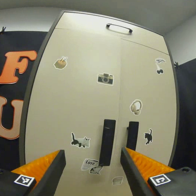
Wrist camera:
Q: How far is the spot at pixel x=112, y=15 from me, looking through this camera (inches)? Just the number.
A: 62.1
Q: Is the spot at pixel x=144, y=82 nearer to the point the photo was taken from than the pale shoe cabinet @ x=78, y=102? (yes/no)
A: No
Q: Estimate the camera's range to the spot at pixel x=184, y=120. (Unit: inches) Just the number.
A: 31.7
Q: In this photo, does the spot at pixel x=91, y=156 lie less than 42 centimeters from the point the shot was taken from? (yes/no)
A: Yes
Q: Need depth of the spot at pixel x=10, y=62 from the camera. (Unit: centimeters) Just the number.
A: 65.1
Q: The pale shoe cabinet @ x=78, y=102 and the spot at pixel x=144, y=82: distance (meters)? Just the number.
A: 0.220
